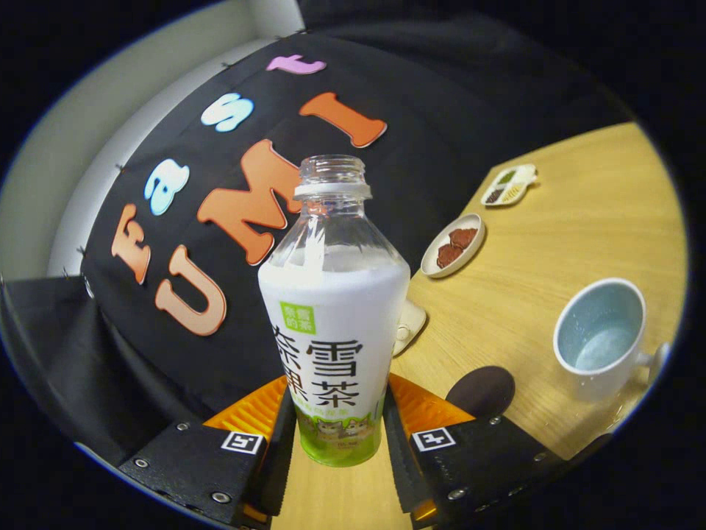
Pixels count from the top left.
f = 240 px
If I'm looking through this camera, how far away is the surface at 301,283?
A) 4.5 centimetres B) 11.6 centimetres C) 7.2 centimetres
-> C
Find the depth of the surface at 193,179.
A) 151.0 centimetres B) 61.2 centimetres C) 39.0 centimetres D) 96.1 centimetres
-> B
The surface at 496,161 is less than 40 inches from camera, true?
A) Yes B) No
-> A
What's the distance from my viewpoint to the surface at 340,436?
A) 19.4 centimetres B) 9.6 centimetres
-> B
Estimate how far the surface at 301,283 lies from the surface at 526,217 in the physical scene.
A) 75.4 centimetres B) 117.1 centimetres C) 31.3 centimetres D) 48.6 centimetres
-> D
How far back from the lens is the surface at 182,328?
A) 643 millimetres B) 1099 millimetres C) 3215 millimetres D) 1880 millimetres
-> A
